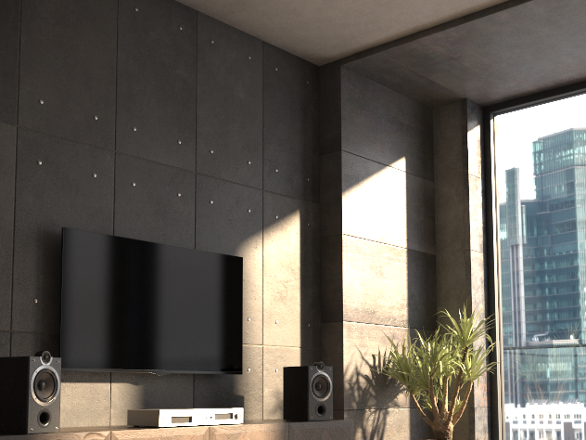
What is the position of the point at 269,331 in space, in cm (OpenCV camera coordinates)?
(-15, 72, 526)

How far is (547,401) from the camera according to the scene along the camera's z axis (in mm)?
5982

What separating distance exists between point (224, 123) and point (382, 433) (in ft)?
7.89

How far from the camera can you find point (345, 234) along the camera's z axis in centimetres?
569

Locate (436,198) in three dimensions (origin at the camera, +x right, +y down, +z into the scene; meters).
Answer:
(1.15, -0.17, 6.62)

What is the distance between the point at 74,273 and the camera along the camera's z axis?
13.6ft

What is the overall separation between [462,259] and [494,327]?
59cm

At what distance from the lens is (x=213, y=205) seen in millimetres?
5058

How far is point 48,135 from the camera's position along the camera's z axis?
426 cm

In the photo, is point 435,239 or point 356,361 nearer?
point 356,361

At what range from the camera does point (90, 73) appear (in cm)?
452

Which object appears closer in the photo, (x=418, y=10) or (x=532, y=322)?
(x=418, y=10)

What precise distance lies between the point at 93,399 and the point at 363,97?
9.92 feet

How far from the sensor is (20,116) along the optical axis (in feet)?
13.6

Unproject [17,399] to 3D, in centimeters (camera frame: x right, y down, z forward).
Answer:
(-117, 76, 341)

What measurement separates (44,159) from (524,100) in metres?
3.86

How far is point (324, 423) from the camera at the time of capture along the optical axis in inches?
187

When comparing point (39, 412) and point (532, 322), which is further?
point (532, 322)

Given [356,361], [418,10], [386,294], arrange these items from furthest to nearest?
[386,294], [356,361], [418,10]

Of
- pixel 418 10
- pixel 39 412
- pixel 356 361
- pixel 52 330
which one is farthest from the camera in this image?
pixel 356 361

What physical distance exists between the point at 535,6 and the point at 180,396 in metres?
3.12

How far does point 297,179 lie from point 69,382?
225 cm

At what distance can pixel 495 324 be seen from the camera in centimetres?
633
